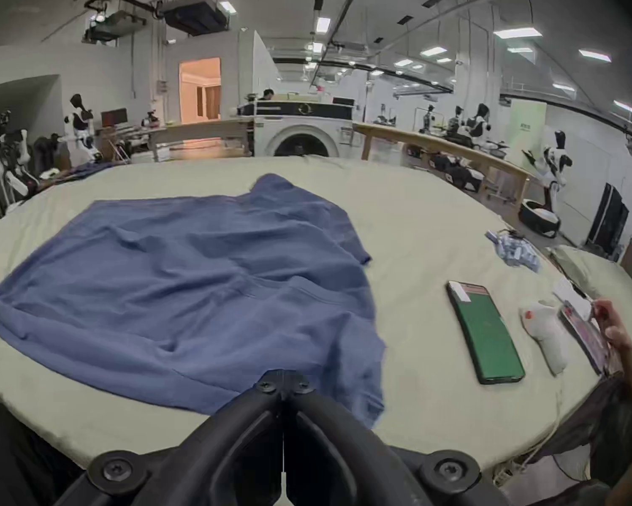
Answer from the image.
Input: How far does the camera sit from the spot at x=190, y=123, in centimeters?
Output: 126.5
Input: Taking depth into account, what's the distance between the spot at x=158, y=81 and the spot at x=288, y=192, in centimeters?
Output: 669.6
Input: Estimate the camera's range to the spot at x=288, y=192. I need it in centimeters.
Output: 47.9
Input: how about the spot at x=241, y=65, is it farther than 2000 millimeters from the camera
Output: yes
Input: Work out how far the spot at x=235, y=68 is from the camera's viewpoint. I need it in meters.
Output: 4.658
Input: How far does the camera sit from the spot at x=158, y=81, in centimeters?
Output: 410.5
